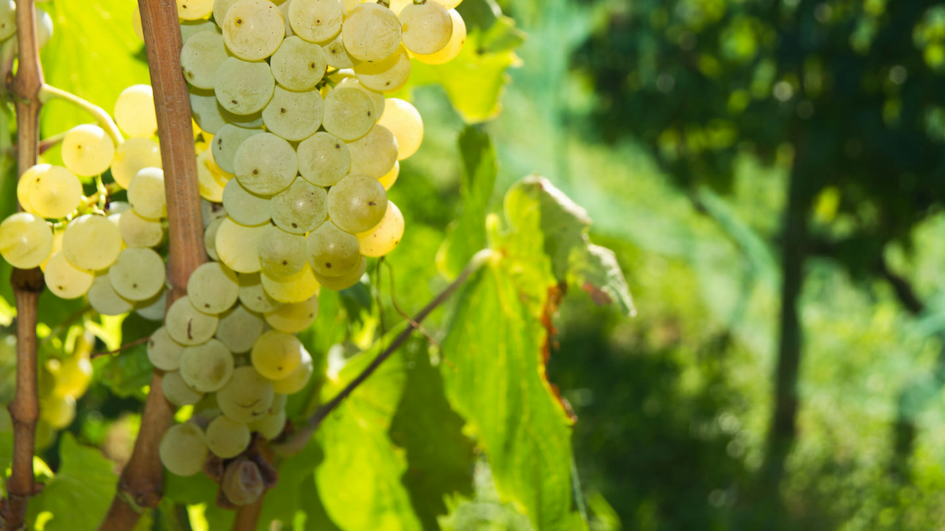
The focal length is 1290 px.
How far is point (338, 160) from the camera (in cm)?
33.8
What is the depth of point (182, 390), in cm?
37.3
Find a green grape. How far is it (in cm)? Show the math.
Location: (265, 164)
Edge pixels: (233, 158), (295, 170)
Span in pixels = √((295 − 233)² + (170 − 158)²) = 63 px
Real span ≈ 1.6 cm
Distance from the camera = focal length × real span / span in pixels = 1290 × 1.6 / 63 = 32.8 cm
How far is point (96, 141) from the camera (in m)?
0.368
